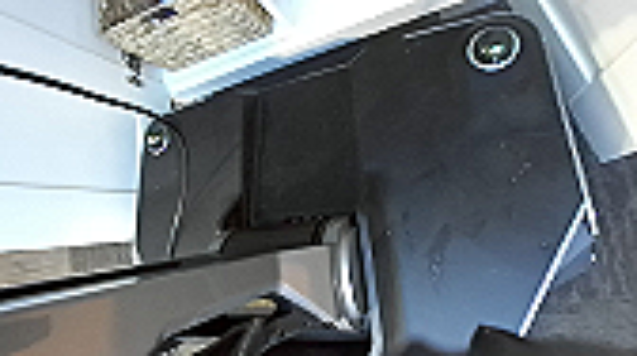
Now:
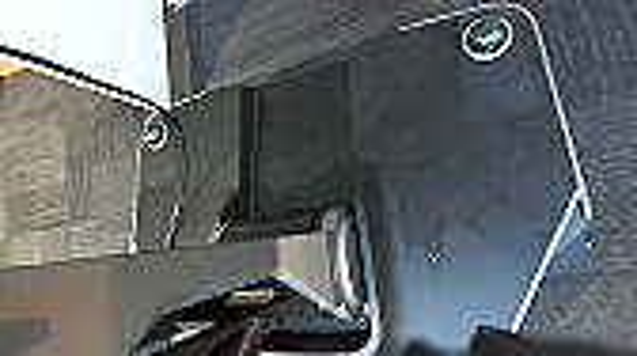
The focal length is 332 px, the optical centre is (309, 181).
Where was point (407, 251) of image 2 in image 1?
[410, 262]
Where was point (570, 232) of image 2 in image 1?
[574, 248]
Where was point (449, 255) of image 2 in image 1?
[451, 266]
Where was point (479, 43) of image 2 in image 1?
[484, 55]
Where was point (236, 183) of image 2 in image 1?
[239, 189]
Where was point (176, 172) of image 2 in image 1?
[177, 175]
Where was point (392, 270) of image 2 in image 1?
[394, 281]
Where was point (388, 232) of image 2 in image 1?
[391, 243]
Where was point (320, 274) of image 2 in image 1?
[321, 286]
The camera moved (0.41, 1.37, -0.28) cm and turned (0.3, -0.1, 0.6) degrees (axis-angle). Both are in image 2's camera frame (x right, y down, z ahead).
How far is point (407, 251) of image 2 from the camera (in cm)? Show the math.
Same point in image 1: (410, 262)
Lens distortion: small
Without the rotation = (410, 262) rotated by (-0.3, 0.1, -0.6) degrees = (412, 263)
Disparity in y = 263 - 251 = 12 px
Pixels from centre = 263 - 181 = 82 px
Depth = (focal length · move down - pixels from centre · move ahead) / disparity = (332 · 1.37 - 82 · (-0.28)) / 12 = (454.84 - (-22.96)) / 12 = 477.8 / 12 = 39.8 cm
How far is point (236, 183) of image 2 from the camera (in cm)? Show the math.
Same point in image 1: (239, 189)
Lens distortion: small
Without the rotation = (239, 189) rotated by (-0.3, 0.1, -0.6) degrees = (240, 191)
Disparity in y = 191 - 183 = 8 px, too small to triangulate
Depth by eye ≈ 51.4 cm
